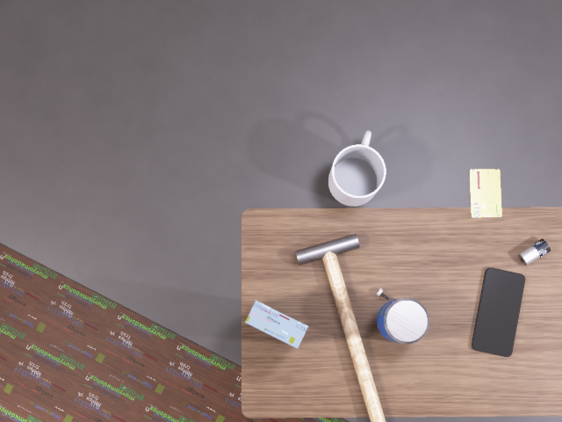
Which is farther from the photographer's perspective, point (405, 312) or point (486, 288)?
point (486, 288)

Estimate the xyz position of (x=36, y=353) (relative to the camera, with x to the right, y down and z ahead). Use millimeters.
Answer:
(-625, 364, 2235)

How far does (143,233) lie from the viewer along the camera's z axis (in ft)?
5.049

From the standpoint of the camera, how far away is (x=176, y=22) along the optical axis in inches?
62.48

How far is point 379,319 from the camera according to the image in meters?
1.473

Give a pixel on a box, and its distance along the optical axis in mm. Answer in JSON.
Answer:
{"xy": [277, 324], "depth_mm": 1348}

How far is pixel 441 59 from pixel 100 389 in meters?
1.226

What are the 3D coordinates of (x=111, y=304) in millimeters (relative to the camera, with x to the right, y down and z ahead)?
(-435, 241, 2251)

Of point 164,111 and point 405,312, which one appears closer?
point 405,312

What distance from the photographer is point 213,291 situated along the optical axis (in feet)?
5.010

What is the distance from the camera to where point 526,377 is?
4.958 ft

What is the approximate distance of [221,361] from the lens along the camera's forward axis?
2235 millimetres

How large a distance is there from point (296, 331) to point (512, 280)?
423 mm

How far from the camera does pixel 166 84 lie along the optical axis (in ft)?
5.159

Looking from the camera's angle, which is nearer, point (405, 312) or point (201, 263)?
point (405, 312)

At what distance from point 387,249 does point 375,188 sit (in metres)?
0.109

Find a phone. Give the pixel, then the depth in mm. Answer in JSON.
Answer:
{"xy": [498, 312], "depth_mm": 1517}

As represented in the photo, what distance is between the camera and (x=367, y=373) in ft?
4.877

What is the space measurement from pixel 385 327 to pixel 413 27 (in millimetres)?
553
